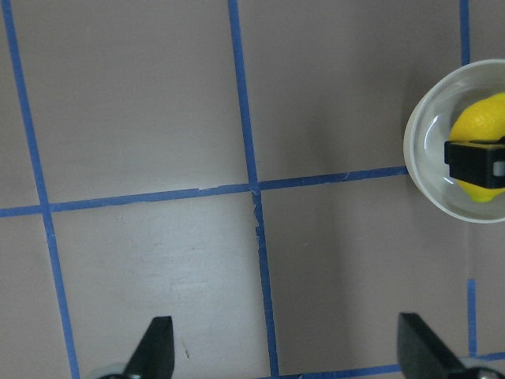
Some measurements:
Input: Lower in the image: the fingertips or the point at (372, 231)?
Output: the fingertips
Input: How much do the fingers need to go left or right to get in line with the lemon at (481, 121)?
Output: right: 19.2 centimetres
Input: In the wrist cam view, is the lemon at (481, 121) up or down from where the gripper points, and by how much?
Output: up: 10.0 centimetres
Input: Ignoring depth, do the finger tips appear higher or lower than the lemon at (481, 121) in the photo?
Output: lower
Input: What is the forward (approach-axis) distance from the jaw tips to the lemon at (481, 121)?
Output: 18.4 centimetres
